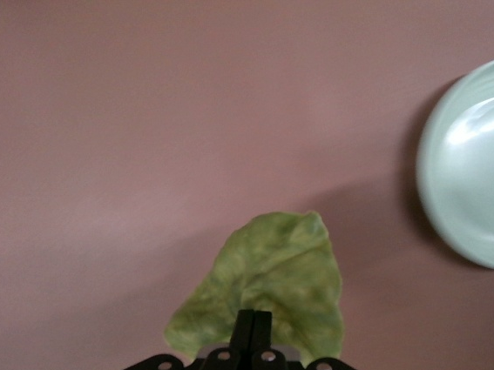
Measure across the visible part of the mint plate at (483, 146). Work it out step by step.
Real span ≈ 18.7 cm
Edges: (483, 65), (483, 265)
Span in pixels = 265 - 65 = 200 px
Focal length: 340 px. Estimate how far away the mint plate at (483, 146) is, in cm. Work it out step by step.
Depth = focal length · real span / span in pixels = 340 · 18.7 / 200 = 31.8 cm
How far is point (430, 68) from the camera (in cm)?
33.2
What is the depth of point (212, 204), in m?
0.34
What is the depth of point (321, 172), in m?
0.34
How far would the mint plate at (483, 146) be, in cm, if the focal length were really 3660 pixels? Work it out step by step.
Depth = focal length · real span / span in pixels = 3660 · 18.7 / 200 = 342.2 cm
